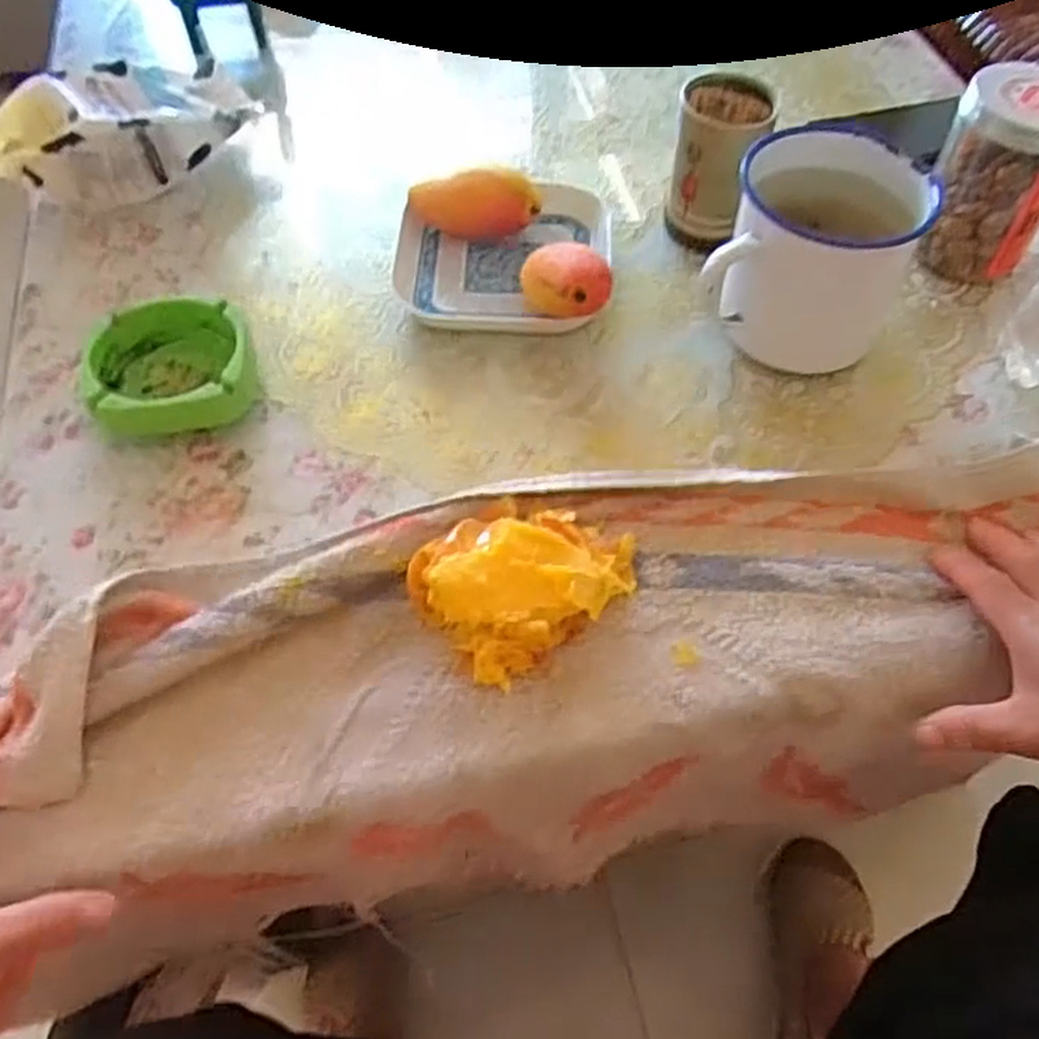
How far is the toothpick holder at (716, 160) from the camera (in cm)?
60.7
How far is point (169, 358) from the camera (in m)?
0.500
